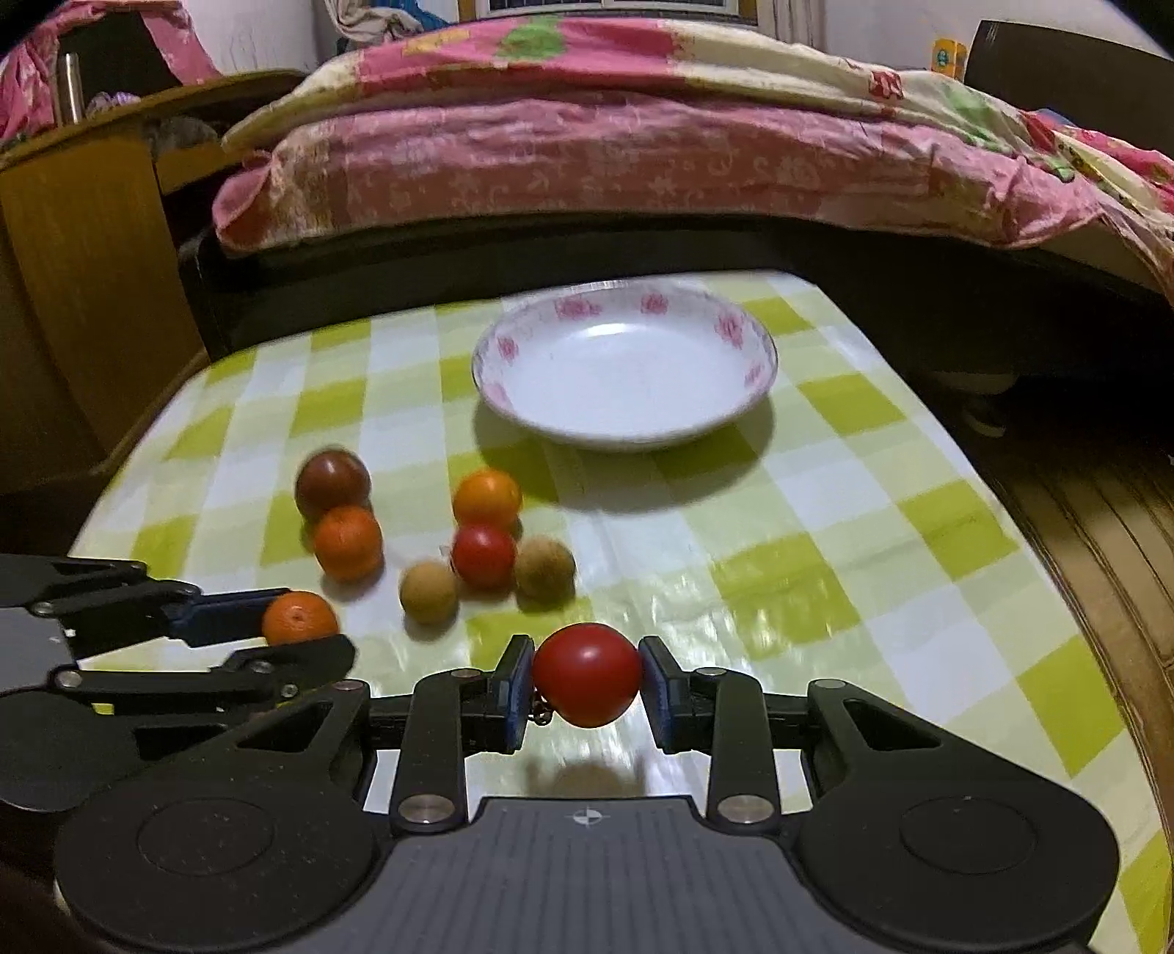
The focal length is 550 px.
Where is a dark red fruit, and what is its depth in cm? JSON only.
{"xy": [588, 671], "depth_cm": 12.6}
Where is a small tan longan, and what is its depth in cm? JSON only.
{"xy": [425, 584], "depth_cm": 21.8}
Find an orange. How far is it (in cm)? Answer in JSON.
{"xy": [348, 538], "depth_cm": 22.9}
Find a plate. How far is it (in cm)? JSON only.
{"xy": [650, 362], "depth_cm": 34.0}
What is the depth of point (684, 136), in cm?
35.8
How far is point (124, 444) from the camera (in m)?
0.586
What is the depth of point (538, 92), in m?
0.357
